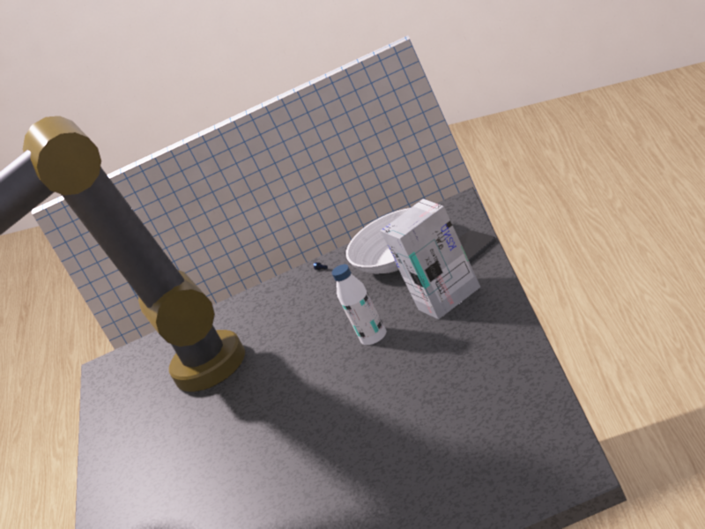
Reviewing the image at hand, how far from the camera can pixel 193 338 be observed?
269.0 centimetres

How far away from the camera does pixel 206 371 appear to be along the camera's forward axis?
8.897ft

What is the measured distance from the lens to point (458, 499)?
2195 mm

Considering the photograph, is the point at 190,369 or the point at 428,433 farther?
the point at 190,369

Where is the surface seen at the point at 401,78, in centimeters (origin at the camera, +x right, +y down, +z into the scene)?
(9.8, -37.2, 315.6)

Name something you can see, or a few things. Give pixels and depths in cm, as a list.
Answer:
- bottle (358,306): 259.1 cm

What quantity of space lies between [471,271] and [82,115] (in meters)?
3.415

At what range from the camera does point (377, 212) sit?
3283mm

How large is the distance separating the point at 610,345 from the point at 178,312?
158.6cm

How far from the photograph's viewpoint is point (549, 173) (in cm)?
479.8

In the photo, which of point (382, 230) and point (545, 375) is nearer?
point (545, 375)

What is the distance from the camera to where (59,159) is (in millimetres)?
2499

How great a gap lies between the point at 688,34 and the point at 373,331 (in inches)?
105.22

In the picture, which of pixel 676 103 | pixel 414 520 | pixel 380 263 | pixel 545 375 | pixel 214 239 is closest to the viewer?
pixel 414 520

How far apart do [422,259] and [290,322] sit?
1.147 ft

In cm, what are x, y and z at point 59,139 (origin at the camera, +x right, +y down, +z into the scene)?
(-46.4, -19.7, 248.9)

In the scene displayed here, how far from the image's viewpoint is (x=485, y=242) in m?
2.736

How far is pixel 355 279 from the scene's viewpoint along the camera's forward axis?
2588 millimetres
